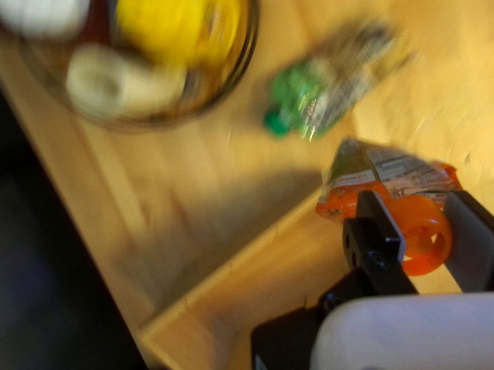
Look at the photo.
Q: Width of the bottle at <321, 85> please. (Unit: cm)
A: 6.5 cm
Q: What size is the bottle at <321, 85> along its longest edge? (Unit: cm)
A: 14.5 cm
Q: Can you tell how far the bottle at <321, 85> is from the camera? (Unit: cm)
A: 35.9 cm
